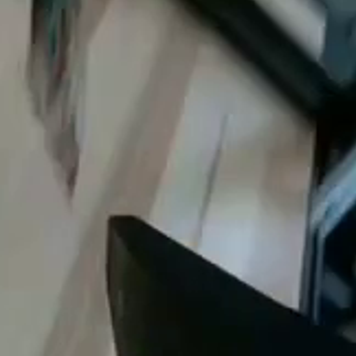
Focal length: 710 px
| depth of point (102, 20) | 53.5 cm |
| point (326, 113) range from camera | 69.6 cm |
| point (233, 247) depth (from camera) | 53.6 cm |
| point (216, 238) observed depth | 52.6 cm |
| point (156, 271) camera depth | 8.8 cm |
